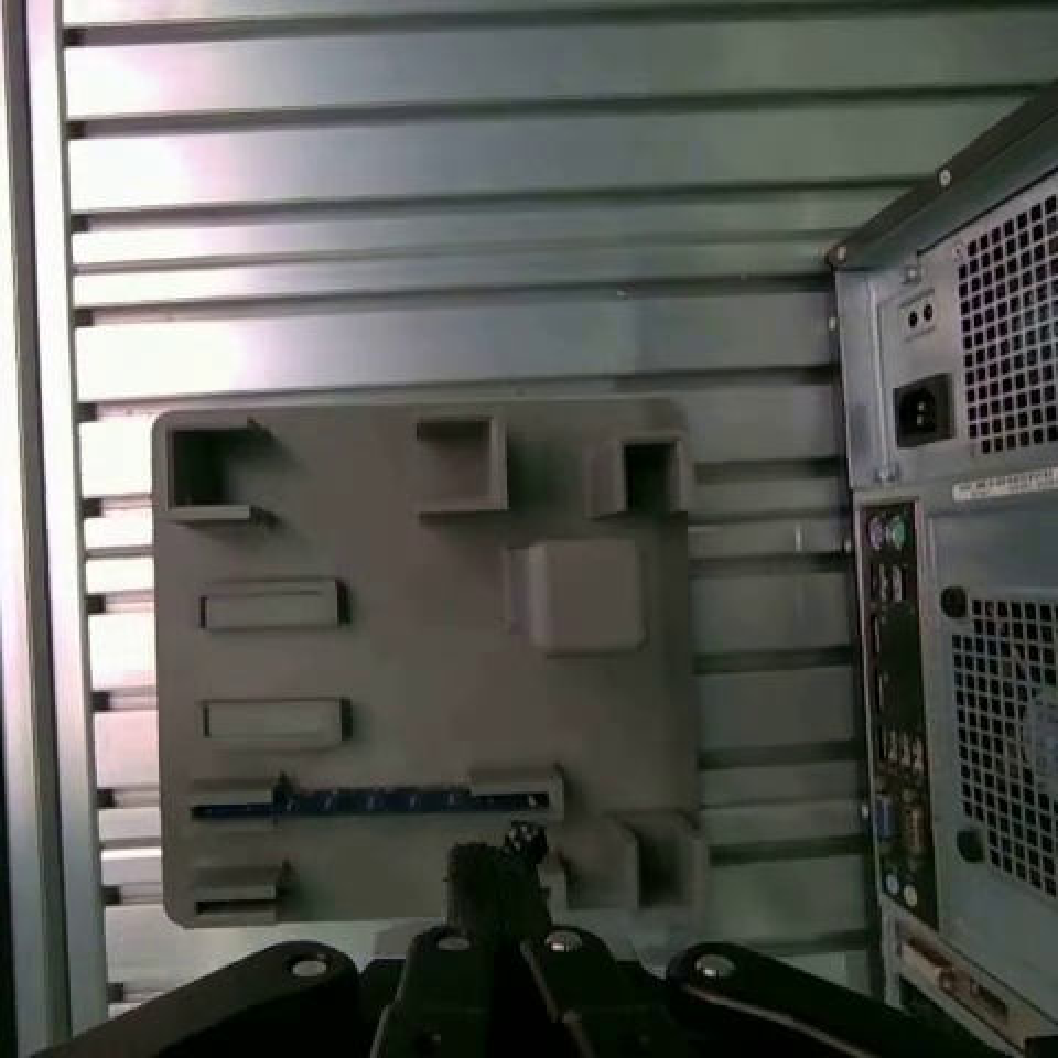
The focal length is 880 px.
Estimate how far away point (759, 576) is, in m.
0.364
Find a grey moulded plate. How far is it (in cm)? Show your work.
Position in the image: (397, 510)
Endpoints: (154, 672), (692, 658)
Span in pixels = sqrt((692 - 154)^2 + (672 - 658)^2) = 538 px
Actual span: about 21.7 cm
Distance from the camera = focal length * actual span / span in pixels = 880 * 21.7 / 538 = 35.5 cm
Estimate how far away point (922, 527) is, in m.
0.306
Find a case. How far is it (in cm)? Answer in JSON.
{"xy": [1015, 552], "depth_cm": 26.0}
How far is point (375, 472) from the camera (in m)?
0.353
